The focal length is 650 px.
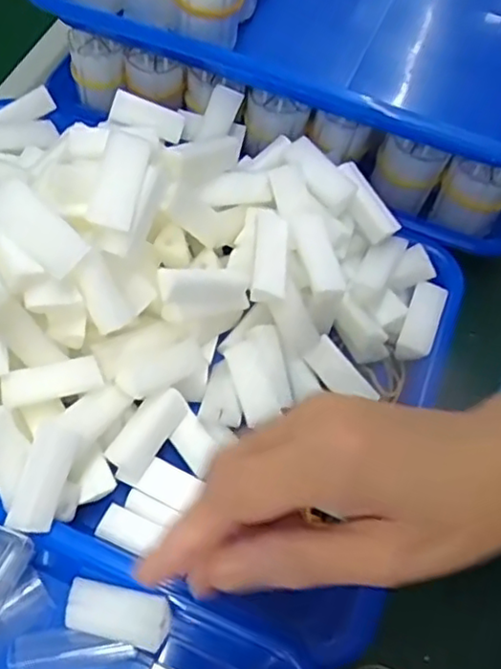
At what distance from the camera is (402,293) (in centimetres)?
39.0

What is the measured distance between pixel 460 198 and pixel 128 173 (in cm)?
20.5

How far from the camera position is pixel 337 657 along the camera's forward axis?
28.9 centimetres

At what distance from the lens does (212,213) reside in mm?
343

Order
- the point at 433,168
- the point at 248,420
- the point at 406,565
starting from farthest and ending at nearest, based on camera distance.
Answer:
1. the point at 433,168
2. the point at 248,420
3. the point at 406,565

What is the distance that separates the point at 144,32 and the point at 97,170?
4.58 inches

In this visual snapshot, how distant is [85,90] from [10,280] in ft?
0.69

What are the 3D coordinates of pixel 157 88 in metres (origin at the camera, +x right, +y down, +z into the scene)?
(-0.060, -0.157, 0.407)

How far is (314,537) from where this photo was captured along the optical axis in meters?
0.24

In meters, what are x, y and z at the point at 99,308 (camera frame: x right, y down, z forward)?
(-0.071, -0.012, 0.300)

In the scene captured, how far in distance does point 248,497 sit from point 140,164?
0.529 ft

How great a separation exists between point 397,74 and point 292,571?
30.5 centimetres

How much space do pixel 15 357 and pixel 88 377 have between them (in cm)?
3.6

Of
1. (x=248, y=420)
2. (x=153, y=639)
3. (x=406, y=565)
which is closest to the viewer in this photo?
(x=406, y=565)

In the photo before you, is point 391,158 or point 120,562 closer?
point 120,562

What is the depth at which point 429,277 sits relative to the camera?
0.38 meters

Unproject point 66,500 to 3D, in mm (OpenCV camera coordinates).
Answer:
(-86, 76, 299)

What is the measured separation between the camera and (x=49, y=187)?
0.31 m

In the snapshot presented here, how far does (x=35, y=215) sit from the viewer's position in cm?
27.4

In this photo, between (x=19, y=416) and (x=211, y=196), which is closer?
(x=19, y=416)

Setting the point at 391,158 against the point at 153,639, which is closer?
the point at 153,639

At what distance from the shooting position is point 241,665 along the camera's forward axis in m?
0.29

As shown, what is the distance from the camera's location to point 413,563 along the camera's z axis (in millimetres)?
239
